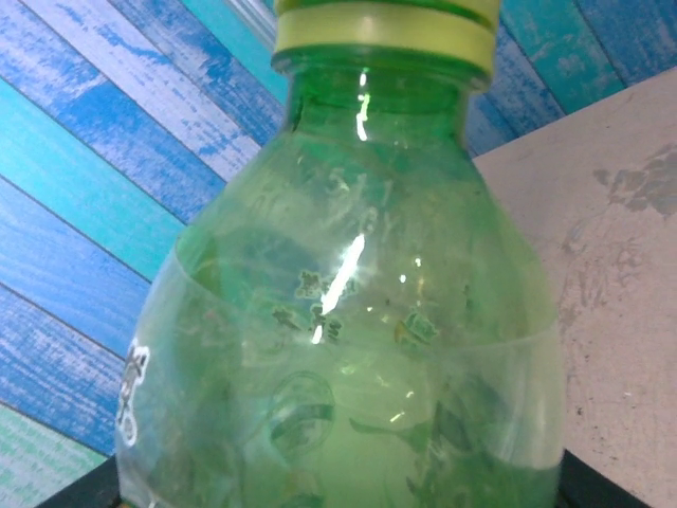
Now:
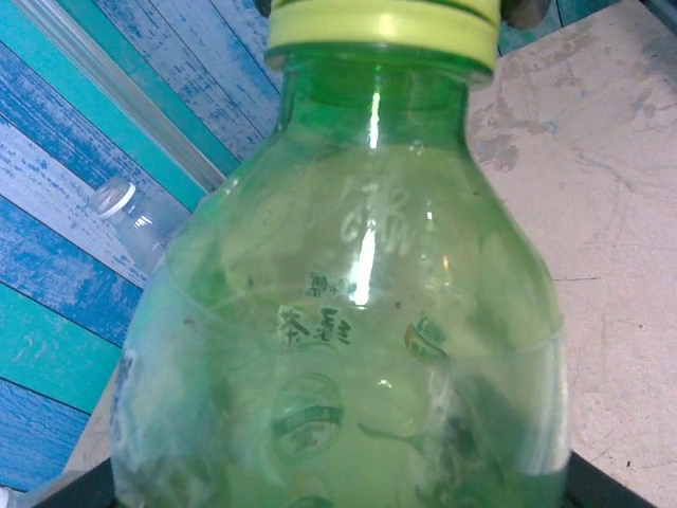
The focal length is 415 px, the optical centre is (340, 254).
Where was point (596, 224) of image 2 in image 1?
out of view
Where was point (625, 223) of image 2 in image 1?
out of view
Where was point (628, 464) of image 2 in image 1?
out of view
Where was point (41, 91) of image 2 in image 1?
[269, 105]
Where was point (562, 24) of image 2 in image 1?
out of view
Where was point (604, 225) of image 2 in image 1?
out of view
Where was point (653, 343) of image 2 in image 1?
out of view
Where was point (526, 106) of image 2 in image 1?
out of view
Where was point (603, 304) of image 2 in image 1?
out of view
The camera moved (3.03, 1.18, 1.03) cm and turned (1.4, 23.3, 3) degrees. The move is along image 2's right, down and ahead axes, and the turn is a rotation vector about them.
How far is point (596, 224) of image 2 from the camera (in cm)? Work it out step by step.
Same point in image 1: out of view, so can't triangulate
Depth ≈ 30.6 cm
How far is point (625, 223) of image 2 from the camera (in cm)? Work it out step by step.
Same point in image 1: out of view, so can't triangulate
Depth ≈ 29.4 cm
